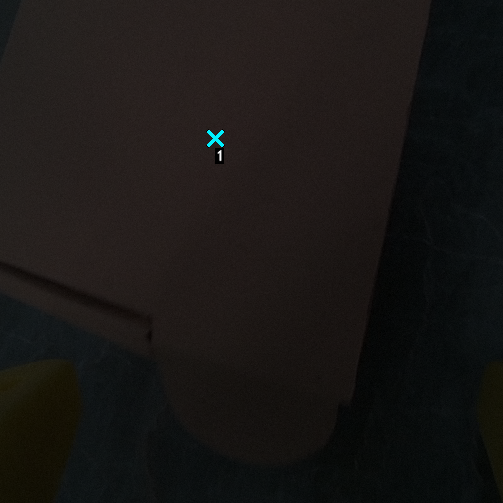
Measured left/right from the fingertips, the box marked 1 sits 1.4 centimeters to the left.
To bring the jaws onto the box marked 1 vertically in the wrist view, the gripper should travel 3.8 centimeters up.
